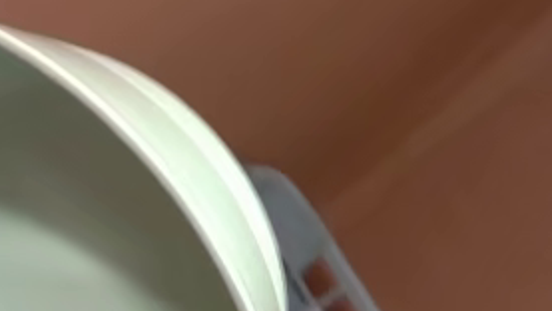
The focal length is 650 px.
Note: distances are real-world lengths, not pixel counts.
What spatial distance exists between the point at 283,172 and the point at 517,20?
8.82 inches

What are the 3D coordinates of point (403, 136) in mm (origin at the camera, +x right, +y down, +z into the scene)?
(113, -17, 576)

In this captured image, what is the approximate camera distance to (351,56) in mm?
433

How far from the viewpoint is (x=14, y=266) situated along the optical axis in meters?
0.14

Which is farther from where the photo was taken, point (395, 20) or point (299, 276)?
point (299, 276)

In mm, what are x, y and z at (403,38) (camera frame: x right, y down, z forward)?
(89, -81, 449)

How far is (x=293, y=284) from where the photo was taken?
487 millimetres

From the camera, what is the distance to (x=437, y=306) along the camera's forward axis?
22.35 inches

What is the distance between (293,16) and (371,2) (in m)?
0.06

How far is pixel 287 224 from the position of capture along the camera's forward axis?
497mm

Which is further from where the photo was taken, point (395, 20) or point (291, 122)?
point (291, 122)

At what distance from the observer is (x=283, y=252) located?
0.49 meters

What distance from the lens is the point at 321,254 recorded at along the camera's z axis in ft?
1.60

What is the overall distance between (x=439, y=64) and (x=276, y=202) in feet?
0.56

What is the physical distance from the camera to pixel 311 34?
38.6 centimetres

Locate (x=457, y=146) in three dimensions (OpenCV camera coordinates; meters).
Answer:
(0.159, -0.008, 0.566)

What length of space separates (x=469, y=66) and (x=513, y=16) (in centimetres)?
5.2

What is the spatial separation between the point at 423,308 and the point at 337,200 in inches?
4.80

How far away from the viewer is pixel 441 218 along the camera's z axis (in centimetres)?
56.9

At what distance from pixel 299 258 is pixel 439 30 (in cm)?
19.7
